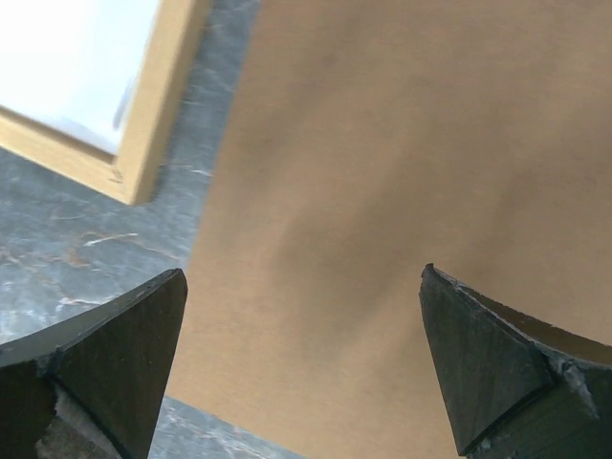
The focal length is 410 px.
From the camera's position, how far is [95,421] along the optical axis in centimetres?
8.5

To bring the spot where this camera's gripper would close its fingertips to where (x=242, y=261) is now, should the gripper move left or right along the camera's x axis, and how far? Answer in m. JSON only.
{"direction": "left", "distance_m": 0.031}

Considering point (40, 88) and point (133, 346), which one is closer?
point (133, 346)

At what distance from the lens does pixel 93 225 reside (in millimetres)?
225

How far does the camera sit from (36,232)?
23.4 cm

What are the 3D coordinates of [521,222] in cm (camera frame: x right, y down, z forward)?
(9.4, -0.3, 18.0)

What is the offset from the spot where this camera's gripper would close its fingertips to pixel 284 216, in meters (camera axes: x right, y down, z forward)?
(-0.009, -0.024, 0.052)

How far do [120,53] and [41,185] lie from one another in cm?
8.8

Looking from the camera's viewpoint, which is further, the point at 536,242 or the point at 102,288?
the point at 102,288

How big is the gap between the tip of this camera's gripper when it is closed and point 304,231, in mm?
53

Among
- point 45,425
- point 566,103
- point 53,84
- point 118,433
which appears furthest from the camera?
point 53,84

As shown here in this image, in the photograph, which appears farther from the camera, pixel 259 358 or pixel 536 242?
pixel 259 358

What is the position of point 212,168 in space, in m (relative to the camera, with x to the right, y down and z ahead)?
(-0.046, -0.030, 0.206)

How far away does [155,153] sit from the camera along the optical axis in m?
0.202

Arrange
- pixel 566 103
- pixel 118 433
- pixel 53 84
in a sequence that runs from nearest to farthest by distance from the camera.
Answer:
pixel 118 433 < pixel 566 103 < pixel 53 84

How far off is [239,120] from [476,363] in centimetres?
14.9

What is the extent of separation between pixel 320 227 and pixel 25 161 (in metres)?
0.170

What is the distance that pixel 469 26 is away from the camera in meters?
0.172

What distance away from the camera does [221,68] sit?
197mm

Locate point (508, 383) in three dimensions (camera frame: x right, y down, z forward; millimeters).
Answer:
(41, 32, 84)

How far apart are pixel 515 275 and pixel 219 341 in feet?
0.491

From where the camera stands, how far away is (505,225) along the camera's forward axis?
0.181 m

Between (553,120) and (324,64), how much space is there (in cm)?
10.0

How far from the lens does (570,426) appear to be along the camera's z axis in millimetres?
65

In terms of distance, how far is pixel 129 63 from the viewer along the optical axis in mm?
201

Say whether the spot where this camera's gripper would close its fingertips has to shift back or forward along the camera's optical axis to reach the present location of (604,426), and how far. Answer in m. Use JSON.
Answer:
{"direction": "back", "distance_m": 0.091}

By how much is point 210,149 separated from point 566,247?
169 mm
